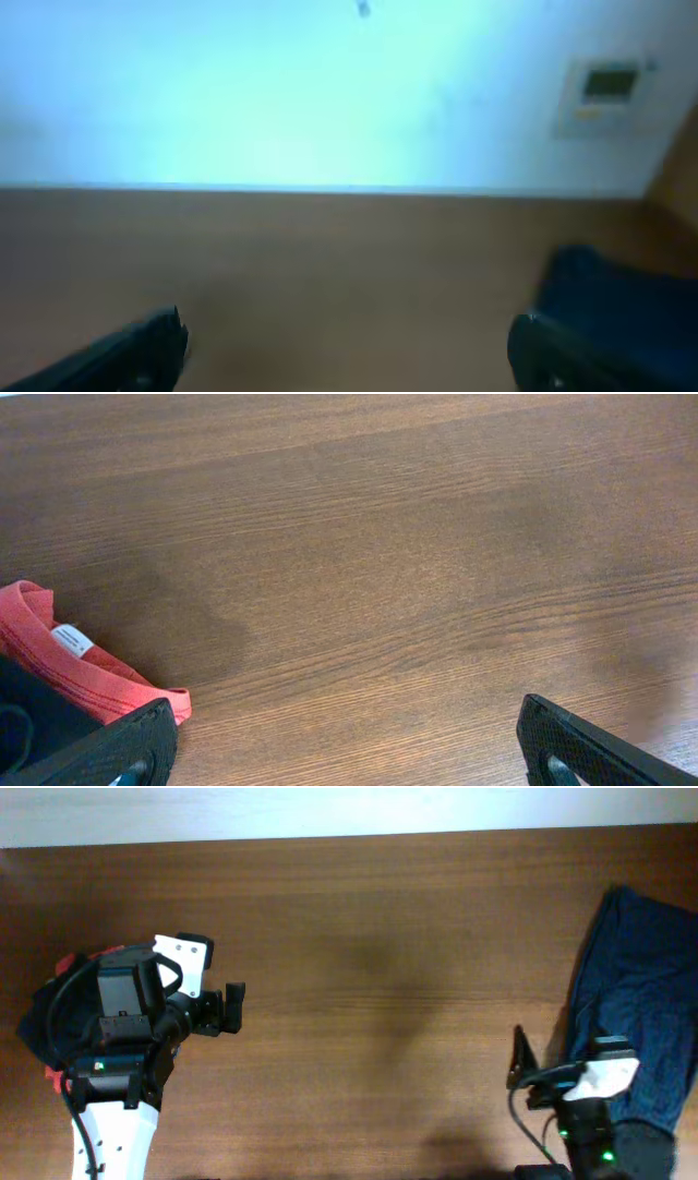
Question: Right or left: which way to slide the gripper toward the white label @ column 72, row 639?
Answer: left

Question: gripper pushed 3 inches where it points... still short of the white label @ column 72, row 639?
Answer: yes

